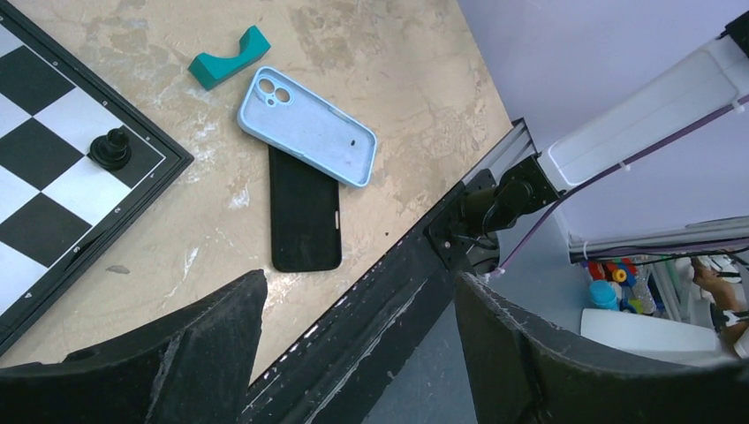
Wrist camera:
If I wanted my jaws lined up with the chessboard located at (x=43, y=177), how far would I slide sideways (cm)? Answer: left by 21 cm
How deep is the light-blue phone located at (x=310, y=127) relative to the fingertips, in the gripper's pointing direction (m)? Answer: roughly 0.25 m
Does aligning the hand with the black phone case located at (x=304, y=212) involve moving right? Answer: no
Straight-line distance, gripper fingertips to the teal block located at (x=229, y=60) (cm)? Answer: roughly 28 cm
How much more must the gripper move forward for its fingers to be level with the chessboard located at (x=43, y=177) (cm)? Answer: roughly 10 cm
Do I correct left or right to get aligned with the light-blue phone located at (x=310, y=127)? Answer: left
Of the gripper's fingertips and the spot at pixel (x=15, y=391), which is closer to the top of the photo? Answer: the gripper's fingertips
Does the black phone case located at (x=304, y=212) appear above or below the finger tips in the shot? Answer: above
